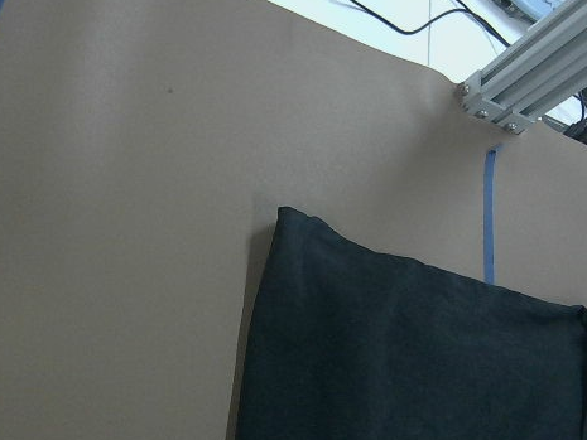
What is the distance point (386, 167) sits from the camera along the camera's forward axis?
0.469 meters

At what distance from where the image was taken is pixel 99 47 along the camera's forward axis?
39.7 centimetres

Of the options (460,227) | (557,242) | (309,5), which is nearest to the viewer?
(460,227)

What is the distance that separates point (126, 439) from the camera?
314 millimetres

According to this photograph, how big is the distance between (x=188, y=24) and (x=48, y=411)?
283mm

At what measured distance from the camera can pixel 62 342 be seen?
31.9cm

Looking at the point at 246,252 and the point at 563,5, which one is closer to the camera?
the point at 246,252

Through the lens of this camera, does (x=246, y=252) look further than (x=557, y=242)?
No

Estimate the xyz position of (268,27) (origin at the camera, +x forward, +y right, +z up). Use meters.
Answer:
(0.468, -0.020, 0.152)

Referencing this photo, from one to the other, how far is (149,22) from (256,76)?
0.085 meters

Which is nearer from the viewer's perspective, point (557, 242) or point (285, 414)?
point (285, 414)

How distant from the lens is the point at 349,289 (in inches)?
16.00

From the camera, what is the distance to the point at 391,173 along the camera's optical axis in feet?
1.537

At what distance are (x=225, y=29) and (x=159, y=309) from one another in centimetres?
22.4

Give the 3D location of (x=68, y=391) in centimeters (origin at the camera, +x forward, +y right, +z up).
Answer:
(31.1, -12.1, -9.2)

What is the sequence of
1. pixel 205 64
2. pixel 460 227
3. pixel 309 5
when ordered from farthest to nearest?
pixel 309 5 > pixel 460 227 > pixel 205 64

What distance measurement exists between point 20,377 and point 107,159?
0.461ft

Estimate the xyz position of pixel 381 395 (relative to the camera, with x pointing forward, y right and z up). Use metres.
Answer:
(0.385, 0.058, -0.116)

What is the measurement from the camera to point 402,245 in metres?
0.448

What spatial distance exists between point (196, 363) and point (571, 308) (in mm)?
325

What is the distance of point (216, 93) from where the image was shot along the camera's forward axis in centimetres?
42.4

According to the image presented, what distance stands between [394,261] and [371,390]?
9.8 centimetres

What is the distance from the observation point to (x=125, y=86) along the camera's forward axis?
0.395 m
